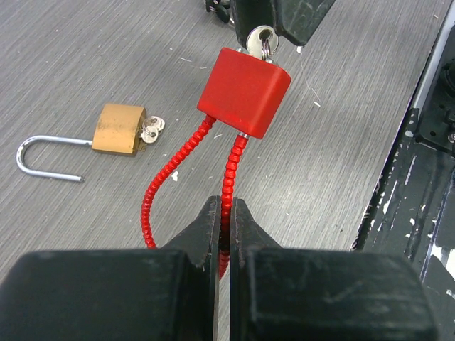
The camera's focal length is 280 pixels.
I'd like the distance from the camera to the small red lock at column 245, row 89. In centimetres, please.
Close to 11.7 cm.
How broad is the small red lock at column 245, row 89 in centimetres?
3.3 cm wide.
